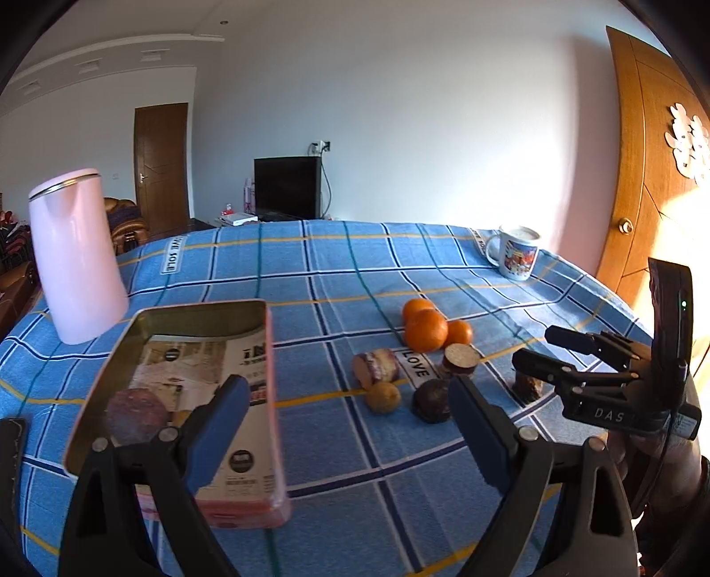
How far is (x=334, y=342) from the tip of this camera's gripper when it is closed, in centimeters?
15.0

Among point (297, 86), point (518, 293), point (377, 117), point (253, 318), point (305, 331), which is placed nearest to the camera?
point (253, 318)

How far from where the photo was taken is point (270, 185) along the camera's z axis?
1.860m

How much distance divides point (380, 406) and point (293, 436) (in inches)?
2.72

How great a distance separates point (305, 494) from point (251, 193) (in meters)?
2.466

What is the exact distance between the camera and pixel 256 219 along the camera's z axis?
2069mm

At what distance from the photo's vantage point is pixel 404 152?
4.215 ft

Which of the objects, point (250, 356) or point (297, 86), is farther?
point (297, 86)

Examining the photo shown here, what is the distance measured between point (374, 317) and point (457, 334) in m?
0.104

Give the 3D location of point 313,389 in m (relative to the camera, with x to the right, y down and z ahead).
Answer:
(-0.029, 0.073, 0.223)

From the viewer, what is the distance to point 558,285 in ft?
1.395

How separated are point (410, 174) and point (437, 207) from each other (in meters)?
0.234

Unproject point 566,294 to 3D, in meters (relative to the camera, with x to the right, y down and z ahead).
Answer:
(0.428, -0.019, 0.403)

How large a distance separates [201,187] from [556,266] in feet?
13.628

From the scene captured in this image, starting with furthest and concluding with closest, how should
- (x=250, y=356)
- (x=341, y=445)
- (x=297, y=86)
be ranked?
(x=297, y=86) > (x=250, y=356) > (x=341, y=445)

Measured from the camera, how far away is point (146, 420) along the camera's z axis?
13.2 cm

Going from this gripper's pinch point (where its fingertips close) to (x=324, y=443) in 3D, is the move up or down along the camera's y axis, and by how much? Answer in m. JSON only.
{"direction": "down", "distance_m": 0.066}

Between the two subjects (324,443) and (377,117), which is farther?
(377,117)

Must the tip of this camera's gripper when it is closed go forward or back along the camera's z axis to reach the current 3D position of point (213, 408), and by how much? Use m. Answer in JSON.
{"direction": "back", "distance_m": 0.050}

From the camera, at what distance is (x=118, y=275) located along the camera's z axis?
0.288 meters

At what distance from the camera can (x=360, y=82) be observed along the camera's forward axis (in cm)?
124.3

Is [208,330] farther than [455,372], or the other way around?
[208,330]

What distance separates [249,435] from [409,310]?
216 millimetres

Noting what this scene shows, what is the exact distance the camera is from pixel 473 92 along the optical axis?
0.895 meters

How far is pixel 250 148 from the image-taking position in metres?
2.182

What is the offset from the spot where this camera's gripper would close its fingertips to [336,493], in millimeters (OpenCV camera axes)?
(-7, 87, 12)

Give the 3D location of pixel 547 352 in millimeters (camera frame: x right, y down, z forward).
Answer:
(248, 61, 266)
